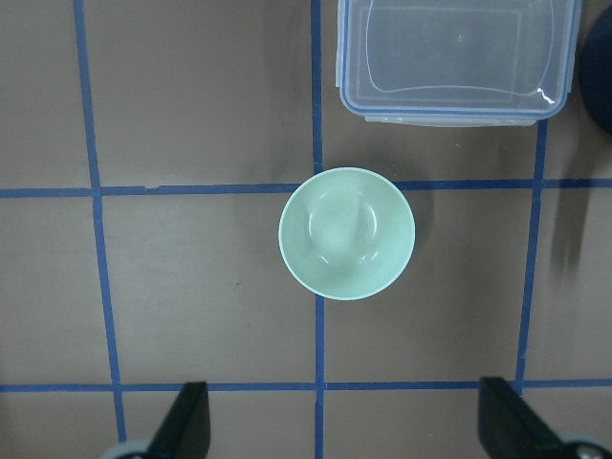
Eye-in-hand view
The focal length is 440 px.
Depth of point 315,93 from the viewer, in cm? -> 46.5 cm
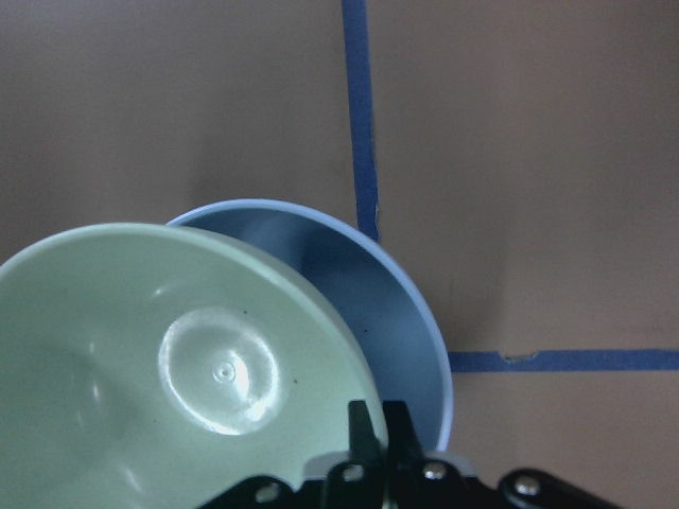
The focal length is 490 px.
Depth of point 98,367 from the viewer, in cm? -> 17.9 cm
